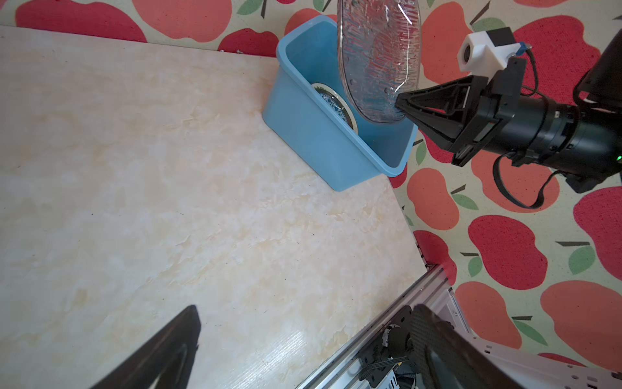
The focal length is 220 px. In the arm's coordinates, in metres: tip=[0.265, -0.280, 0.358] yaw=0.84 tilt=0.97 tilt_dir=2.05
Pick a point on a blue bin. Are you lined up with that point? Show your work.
Blue bin: pixel (348, 157)
Going straight down, the gripper lands at: (211, 299)
Offset right in the image ≈ 0.211 m
Offset up in the image ≈ 0.248 m
Image right, in the arm's axes = (cos(yaw), sin(yaw)) = (cos(0.84), sin(0.84)) = (0.667, 0.745)
Image up, in the arm's axes = (-sin(yaw), cos(yaw)) = (-0.745, 0.667)
Move = offset right * image right + offset up * image up = 0.211 * (0.667, 0.745) + 0.248 * (-0.745, 0.667) = (-0.044, 0.323) m
Target = tip + move = (0.265, -0.280) + (-0.044, 0.323) = (0.221, 0.043) m
Length of the move = sqrt((-0.044)^2 + 0.323^2) = 0.326 m
Lined up (within 0.02 m)? 0.326 >= 0.02, so no
